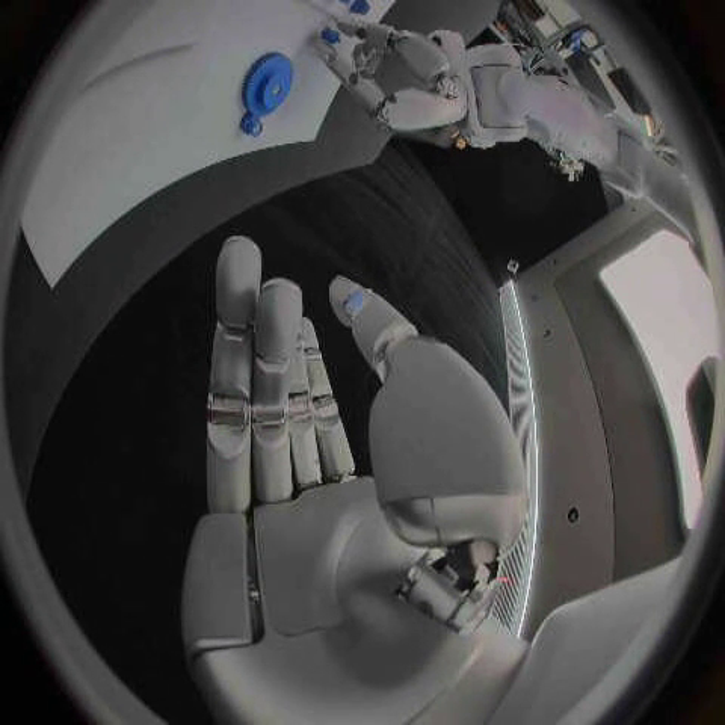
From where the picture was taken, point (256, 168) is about 0.217 metres away.
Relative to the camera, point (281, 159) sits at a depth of 0.248 metres.
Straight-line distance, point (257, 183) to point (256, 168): 0.029 metres.
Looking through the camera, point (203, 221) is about 0.197 metres away.
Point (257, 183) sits 0.245 metres from the camera.
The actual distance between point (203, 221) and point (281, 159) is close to 0.146 metres.
